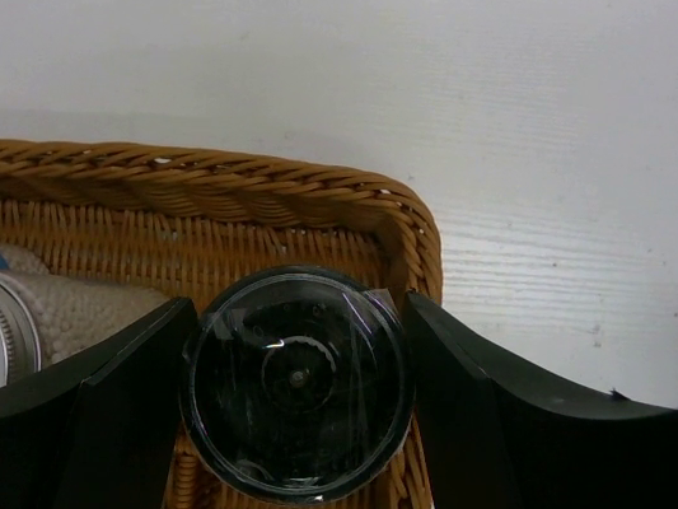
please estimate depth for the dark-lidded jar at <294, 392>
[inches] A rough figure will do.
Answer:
5in
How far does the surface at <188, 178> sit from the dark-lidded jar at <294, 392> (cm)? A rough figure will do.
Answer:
14cm
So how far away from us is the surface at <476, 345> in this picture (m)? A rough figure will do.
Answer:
0.10m
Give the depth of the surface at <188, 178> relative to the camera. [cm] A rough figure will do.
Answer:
23cm
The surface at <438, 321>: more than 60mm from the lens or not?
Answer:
yes
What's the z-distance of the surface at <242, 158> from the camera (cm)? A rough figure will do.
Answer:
23cm
